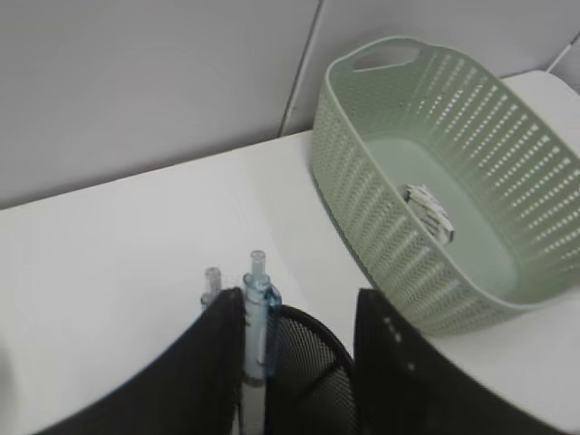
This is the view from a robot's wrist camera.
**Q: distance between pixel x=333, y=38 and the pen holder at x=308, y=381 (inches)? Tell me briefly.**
Straight line: 9.1 in.

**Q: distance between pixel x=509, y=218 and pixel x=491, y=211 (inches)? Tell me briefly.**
Straight line: 0.6 in.

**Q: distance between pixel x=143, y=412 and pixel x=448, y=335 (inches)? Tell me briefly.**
Straight line: 11.0 in.

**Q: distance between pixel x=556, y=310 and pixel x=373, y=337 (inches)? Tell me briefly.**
Straight line: 12.2 in.

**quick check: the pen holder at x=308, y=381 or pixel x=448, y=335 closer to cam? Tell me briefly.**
Closer: the pen holder at x=308, y=381

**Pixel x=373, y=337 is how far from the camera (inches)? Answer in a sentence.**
I'd estimate 3.8 in.

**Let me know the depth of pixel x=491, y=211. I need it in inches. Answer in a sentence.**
The depth is 14.6 in.

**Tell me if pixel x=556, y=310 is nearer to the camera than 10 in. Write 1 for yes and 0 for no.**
0

